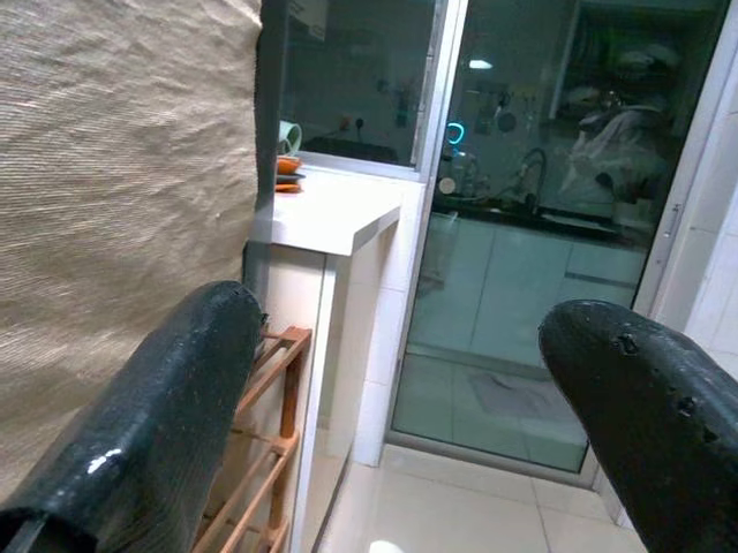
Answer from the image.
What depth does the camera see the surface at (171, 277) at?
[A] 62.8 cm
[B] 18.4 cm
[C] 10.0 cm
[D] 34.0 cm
D
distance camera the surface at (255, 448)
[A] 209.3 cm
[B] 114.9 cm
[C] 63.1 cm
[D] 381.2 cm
C
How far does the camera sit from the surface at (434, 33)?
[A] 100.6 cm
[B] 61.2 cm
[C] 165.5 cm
A
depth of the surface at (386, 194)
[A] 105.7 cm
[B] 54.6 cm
A
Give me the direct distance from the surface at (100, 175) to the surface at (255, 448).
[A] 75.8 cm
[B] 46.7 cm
B
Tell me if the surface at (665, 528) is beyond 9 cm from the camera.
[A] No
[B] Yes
A
